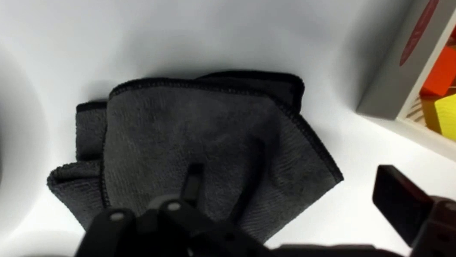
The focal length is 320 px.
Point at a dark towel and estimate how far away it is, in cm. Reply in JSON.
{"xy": [221, 120], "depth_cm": 20.9}
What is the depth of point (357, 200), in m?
0.256
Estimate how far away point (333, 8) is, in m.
0.233
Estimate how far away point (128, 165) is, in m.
0.204
